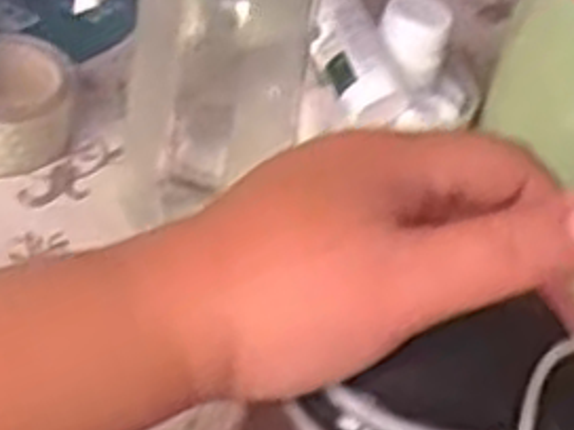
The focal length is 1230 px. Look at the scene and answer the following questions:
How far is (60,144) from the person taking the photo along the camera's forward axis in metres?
0.687

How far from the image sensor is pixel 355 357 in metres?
0.330

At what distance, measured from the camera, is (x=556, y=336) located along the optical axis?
14.30 inches

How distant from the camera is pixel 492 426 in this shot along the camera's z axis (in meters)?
0.340

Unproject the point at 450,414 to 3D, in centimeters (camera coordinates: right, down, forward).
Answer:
(4.2, 5.2, 34.0)

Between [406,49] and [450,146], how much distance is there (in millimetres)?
306

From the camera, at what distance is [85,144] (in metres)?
0.704

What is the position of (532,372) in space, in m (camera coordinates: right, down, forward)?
(0.065, 0.042, 0.350)

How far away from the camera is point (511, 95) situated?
628 mm

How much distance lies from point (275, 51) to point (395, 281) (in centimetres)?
27.8

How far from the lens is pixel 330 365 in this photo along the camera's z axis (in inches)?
13.02

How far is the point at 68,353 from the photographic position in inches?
12.48

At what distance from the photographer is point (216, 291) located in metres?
0.325

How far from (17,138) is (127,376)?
0.371 metres

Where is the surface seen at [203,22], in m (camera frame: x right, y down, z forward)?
(-0.041, -0.096, 0.607)
